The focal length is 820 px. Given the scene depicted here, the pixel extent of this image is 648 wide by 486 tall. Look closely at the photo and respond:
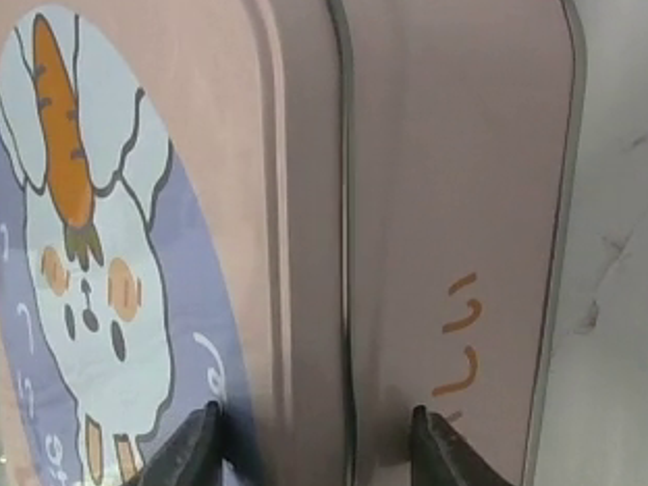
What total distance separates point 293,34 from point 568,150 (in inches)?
2.51

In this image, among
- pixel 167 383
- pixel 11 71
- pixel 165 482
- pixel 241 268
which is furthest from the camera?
pixel 11 71

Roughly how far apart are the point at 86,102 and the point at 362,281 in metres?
0.08

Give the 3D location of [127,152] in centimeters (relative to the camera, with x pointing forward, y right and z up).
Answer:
(16.0, -3.8, 1.7)

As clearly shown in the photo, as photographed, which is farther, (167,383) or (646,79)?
(167,383)

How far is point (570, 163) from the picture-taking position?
15.5 centimetres

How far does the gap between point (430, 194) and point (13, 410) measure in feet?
0.64

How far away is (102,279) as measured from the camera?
18.5 cm

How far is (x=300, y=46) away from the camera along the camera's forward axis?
0.381ft

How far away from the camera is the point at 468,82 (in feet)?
0.44

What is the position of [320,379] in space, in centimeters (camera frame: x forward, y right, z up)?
(12.9, 0.0, -2.2)

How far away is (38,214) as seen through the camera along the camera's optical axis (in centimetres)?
21.7

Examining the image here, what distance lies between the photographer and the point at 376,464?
0.462 ft

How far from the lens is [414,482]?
137 mm

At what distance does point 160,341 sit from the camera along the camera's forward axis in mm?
163

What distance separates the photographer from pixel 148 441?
179mm

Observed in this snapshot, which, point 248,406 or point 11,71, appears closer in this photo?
point 248,406

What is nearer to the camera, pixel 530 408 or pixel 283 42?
pixel 283 42

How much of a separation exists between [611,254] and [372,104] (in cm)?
5.9

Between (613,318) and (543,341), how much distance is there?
1.6 cm

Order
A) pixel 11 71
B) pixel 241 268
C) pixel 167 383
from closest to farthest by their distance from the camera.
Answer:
pixel 241 268
pixel 167 383
pixel 11 71

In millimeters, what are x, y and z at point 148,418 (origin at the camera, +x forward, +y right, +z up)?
(176, -39, -39)

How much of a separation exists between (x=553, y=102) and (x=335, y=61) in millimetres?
50
